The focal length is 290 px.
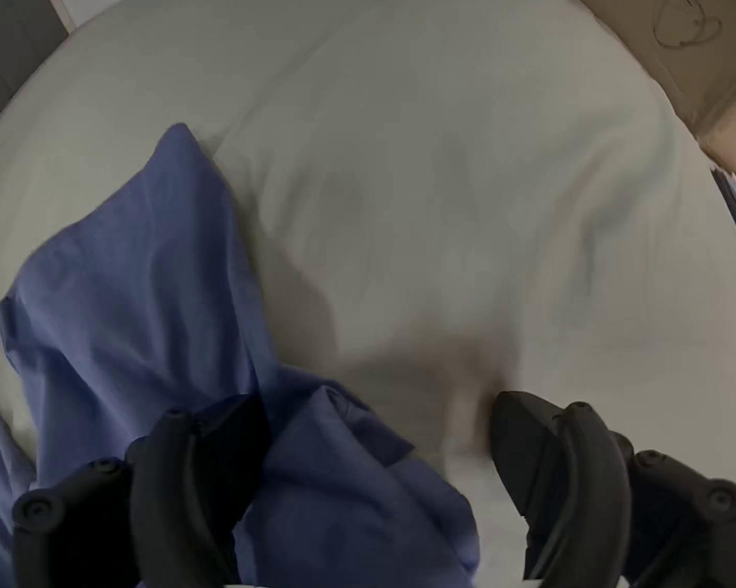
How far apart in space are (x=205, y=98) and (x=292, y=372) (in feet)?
0.542

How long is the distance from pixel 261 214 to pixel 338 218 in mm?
32

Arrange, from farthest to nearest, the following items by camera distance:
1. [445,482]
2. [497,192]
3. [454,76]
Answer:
[454,76]
[497,192]
[445,482]

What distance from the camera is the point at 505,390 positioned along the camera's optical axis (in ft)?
0.306

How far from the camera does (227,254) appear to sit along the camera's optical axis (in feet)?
0.336

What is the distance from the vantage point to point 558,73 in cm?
14.7

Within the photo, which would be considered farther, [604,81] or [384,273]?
[604,81]

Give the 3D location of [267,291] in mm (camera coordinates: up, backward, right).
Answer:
(0, -101, -36)

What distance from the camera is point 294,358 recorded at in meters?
0.095

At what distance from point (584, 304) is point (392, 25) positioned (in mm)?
224

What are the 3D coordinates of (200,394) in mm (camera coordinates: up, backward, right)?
(-37, -92, -60)

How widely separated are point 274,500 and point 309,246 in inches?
3.67

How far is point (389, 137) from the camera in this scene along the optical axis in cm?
12.1

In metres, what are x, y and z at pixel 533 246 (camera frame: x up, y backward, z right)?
(0.019, -0.107, 0.068)

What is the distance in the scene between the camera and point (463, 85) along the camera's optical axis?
5.28 inches

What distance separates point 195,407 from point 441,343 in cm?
9.1

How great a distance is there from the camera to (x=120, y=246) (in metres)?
0.103

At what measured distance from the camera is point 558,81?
14.3cm

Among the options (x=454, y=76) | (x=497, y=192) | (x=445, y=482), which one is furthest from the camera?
(x=454, y=76)

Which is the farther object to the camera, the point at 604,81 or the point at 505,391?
the point at 604,81

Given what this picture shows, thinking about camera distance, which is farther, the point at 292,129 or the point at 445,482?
the point at 292,129

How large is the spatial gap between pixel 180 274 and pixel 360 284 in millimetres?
71

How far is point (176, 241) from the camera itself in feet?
0.332
